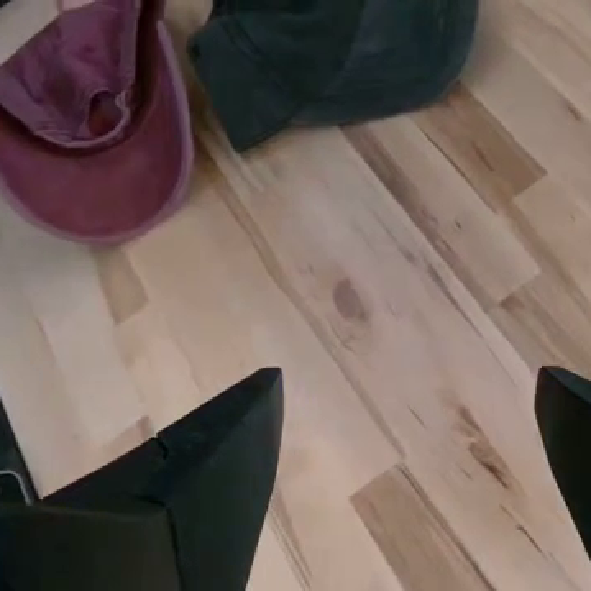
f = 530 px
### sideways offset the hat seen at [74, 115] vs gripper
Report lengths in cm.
left 24.8 centimetres

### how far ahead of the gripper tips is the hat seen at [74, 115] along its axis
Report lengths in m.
0.352 metres

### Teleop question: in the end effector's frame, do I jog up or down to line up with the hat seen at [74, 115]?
up

